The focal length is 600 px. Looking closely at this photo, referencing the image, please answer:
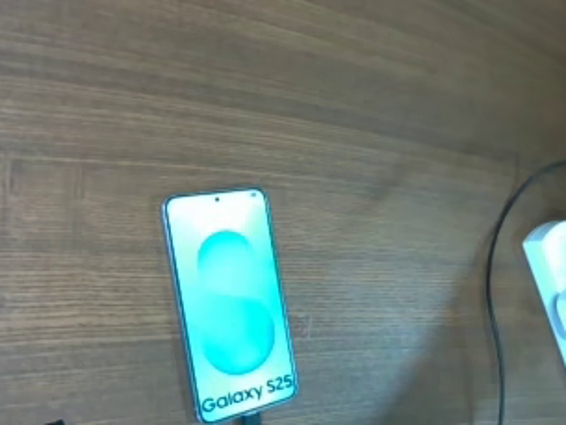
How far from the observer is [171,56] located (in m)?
0.403

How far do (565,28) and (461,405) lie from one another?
40.1 cm

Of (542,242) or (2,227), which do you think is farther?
(542,242)

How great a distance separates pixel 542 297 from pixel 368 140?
238mm

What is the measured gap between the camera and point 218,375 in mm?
385

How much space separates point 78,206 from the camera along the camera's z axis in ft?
1.206

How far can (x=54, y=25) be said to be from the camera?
0.374 meters

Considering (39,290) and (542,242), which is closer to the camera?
(39,290)

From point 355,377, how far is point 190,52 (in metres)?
0.253

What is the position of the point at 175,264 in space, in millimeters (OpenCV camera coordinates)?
(-64, 32, 384)

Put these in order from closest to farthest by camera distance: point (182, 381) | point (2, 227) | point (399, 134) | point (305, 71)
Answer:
point (2, 227), point (182, 381), point (305, 71), point (399, 134)

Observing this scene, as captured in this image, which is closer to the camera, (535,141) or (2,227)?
(2,227)

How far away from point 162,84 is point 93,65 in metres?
0.040

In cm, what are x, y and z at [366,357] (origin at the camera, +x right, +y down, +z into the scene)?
(6.3, 10.9, 44.4)

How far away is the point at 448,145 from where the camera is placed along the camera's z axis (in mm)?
505

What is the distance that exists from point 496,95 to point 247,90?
0.250 meters

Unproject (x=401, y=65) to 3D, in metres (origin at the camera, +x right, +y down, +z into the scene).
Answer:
(0.098, -0.120, 0.491)

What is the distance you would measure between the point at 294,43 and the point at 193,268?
179mm

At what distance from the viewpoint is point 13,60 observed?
36.2 cm

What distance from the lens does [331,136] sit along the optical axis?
45.2 centimetres

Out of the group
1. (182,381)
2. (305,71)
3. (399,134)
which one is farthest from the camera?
(399,134)

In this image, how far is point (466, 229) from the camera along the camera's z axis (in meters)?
0.505

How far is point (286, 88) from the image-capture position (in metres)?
0.438
